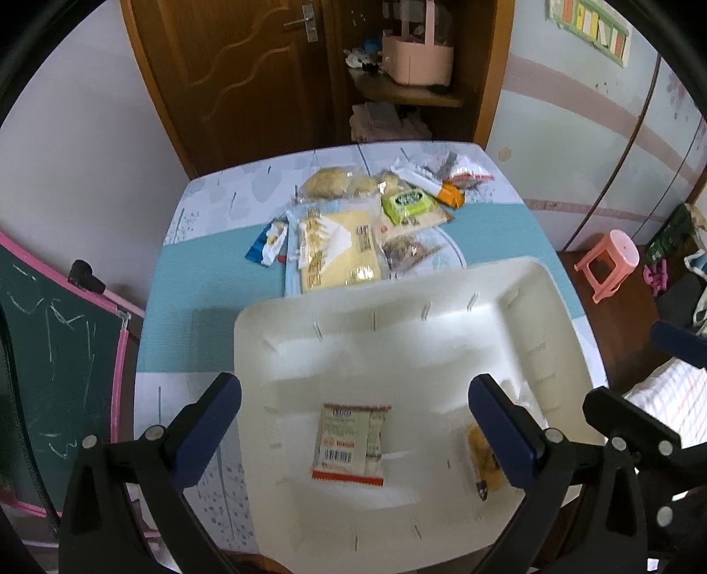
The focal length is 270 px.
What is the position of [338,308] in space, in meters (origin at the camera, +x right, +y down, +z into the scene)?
(-0.013, 0.009, 0.265)

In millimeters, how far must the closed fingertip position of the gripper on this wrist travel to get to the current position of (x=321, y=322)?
154

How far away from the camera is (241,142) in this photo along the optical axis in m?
1.143

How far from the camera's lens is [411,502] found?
0.213 m

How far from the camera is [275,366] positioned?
11.27 inches

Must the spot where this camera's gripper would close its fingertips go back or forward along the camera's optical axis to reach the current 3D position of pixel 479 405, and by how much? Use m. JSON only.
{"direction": "back", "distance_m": 0.034}

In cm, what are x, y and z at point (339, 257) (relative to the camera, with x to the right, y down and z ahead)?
(-1.5, -4.9, 31.5)

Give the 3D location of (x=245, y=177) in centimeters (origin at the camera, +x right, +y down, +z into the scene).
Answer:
(-21.0, -24.1, 47.1)

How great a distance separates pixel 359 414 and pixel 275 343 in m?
0.121

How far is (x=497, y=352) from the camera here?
28.4 centimetres

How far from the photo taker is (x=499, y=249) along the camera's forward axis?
35.5 cm

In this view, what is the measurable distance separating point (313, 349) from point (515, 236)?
0.345 metres

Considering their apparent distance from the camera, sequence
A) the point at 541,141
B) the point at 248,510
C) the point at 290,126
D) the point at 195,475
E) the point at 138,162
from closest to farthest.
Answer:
the point at 195,475, the point at 248,510, the point at 541,141, the point at 138,162, the point at 290,126

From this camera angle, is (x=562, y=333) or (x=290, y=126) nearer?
(x=562, y=333)

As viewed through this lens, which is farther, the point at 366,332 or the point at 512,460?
the point at 366,332

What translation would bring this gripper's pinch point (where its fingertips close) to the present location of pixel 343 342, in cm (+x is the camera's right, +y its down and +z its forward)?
(-0.8, 1.3, 16.9)

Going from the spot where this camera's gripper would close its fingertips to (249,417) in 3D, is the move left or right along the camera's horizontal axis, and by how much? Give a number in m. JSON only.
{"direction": "left", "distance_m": 0.084}

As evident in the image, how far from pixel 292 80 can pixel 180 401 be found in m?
1.268

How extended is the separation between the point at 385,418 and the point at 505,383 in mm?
143

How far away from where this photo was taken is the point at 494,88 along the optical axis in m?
0.459

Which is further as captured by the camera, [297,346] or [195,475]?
[297,346]

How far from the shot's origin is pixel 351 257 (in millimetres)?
316

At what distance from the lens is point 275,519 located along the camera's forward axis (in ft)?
0.570

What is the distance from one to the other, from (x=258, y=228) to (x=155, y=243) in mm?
975

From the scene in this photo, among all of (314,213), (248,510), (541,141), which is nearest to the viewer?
(248,510)

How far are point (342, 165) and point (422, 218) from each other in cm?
20.3

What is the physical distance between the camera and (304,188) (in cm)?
40.1
